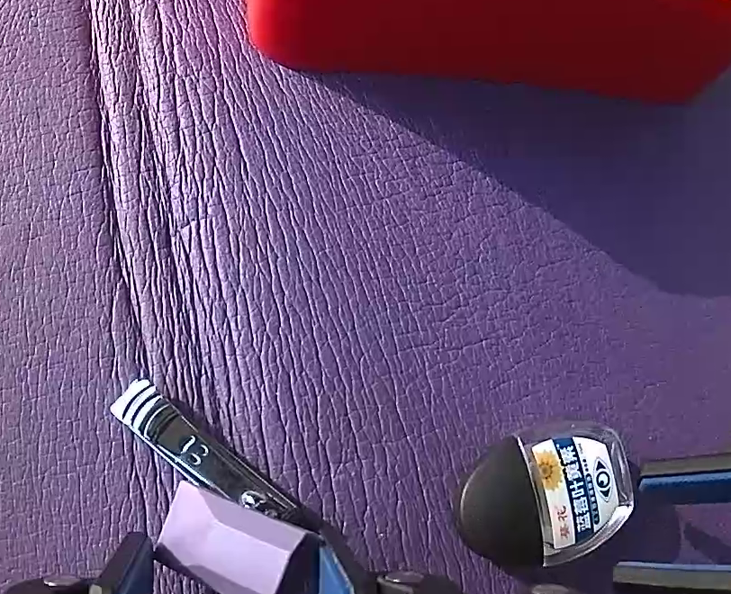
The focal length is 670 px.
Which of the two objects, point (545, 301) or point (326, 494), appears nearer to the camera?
point (326, 494)

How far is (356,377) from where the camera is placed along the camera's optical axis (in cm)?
19.1

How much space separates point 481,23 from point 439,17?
0.014m

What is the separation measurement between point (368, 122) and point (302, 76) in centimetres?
2.7

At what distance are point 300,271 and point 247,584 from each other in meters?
0.092

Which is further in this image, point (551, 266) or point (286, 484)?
point (551, 266)

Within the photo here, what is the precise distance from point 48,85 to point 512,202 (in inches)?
6.24

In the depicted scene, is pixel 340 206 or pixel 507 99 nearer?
pixel 340 206

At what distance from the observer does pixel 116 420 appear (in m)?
0.175

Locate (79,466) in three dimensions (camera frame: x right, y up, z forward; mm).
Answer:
(-77, -46, 169)

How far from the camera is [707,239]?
23.7 cm

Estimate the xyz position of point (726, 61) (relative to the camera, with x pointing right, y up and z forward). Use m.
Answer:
(0.140, 0.092, 0.222)

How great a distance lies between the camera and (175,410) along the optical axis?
0.578 ft

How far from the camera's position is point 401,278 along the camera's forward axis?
204 mm

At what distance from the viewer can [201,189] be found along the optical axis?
20.0cm

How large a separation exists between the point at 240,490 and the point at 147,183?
9.7cm

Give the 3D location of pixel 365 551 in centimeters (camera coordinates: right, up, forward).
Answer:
(0.2, -6.9, 17.8)

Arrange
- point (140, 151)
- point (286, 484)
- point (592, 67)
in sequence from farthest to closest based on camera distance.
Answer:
point (592, 67) > point (140, 151) > point (286, 484)

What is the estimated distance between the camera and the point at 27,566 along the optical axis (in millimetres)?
157

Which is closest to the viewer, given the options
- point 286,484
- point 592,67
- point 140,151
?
point 286,484

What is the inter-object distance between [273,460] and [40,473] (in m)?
0.065

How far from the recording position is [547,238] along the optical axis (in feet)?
0.721

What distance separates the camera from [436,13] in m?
0.195
